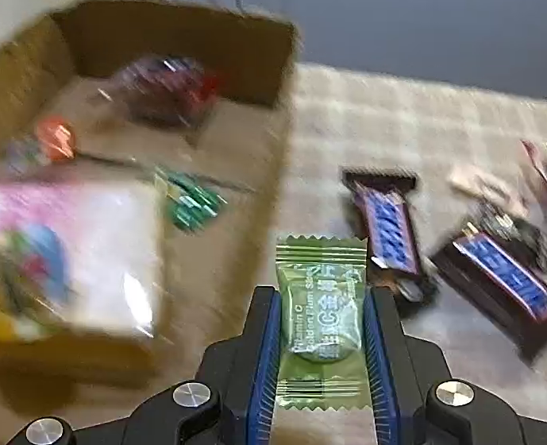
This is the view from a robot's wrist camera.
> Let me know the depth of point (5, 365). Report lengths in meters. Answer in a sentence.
The scene depth at point (5, 365) is 0.171 metres.
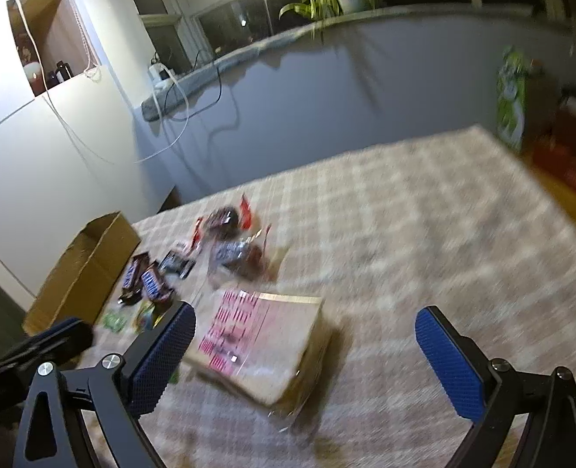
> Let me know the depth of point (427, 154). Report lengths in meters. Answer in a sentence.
The scene depth at point (427, 154) is 0.307 metres.
